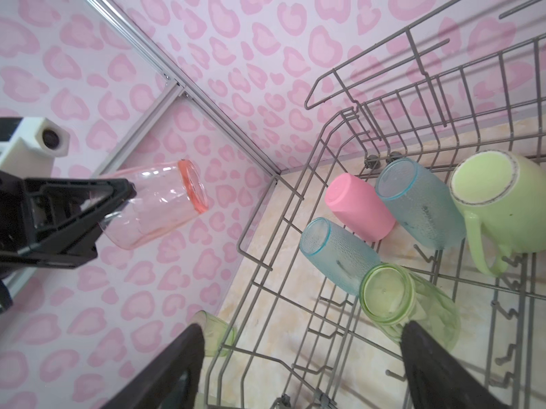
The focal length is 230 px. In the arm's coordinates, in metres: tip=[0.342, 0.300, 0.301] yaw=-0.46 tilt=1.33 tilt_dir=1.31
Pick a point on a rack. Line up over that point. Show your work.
Rack: at (512, 303)
Where the gripper would land: (461, 406)
Offset right in the picture ≈ 0.093 m
Offset up in the picture ≈ 0.082 m
Picture right, in the arm's axes = (cos(yaw), sin(yaw)) = (cos(-0.46), sin(-0.46)) = (0.896, -0.444)
Picture up, in the arm's axes = (-sin(yaw), cos(yaw)) = (0.444, 0.896)
Move = offset right × picture right + offset up × picture up = 0.093 × (0.896, -0.444) + 0.082 × (0.444, 0.896) = (0.120, 0.032) m
New position = tip + move = (0.342, 0.300) + (0.120, 0.032) = (0.462, 0.332) m
Length of the move = √(0.120² + 0.032²) = 0.124 m
Lined up before the move (within 0.02 m)? 0.124 ≥ 0.02, so no
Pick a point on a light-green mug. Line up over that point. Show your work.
Light-green mug: at (514, 205)
Where the gripper would land: (461, 406)
Offset right in the picture ≈ 0.125 m
Offset up in the picture ≈ 0.113 m
Picture right, in the arm's axes = (cos(yaw), sin(yaw)) = (cos(-0.46), sin(-0.46)) = (0.896, -0.444)
Picture up, in the arm's axes = (-sin(yaw), cos(yaw)) = (0.444, 0.896)
Move = offset right × picture right + offset up × picture up = 0.125 × (0.896, -0.444) + 0.113 × (0.444, 0.896) = (0.162, 0.046) m
New position = tip + move = (0.342, 0.300) + (0.162, 0.046) = (0.504, 0.346) m
Length of the move = √(0.162² + 0.046²) = 0.168 m
Lined up before the move (within 0.02 m)? 0.168 ≥ 0.02, so no
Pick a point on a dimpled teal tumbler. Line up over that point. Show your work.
Dimpled teal tumbler: at (336, 252)
Where the gripper would land: (461, 406)
Offset right in the picture ≈ -0.058 m
Offset up in the picture ≈ 0.147 m
Picture right, in the arm's axes = (cos(yaw), sin(yaw)) = (cos(-0.46), sin(-0.46)) = (0.896, -0.444)
Picture up, in the arm's axes = (-sin(yaw), cos(yaw)) = (0.444, 0.896)
Move = offset right × picture right + offset up × picture up = -0.058 × (0.896, -0.444) + 0.147 × (0.444, 0.896) = (0.013, 0.157) m
New position = tip + move = (0.342, 0.300) + (0.013, 0.157) = (0.355, 0.457) m
Length of the move = √(0.013² + 0.157²) = 0.158 m
Lined up before the move (within 0.02 m)? 0.158 ≥ 0.02, so no
